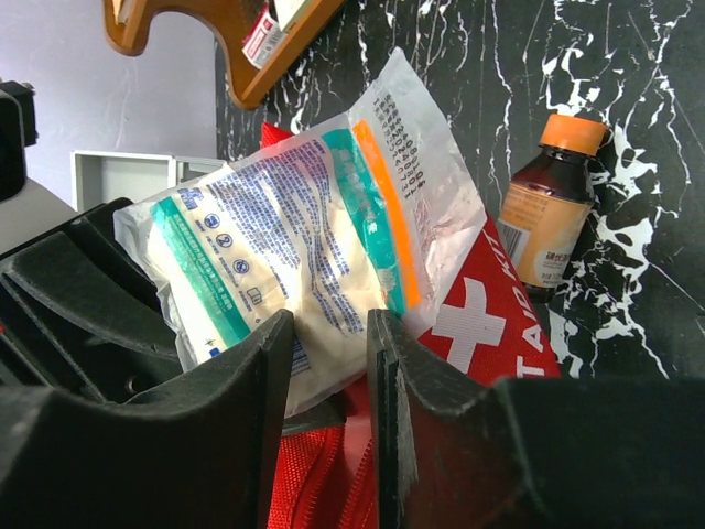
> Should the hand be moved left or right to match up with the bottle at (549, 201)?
right
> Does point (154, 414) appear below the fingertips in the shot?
yes
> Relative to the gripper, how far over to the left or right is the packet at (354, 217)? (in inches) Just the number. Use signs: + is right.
0.3
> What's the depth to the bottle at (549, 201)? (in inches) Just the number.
8.6
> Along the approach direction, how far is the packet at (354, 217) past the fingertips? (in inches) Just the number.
1.1
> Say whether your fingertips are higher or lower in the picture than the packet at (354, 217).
lower
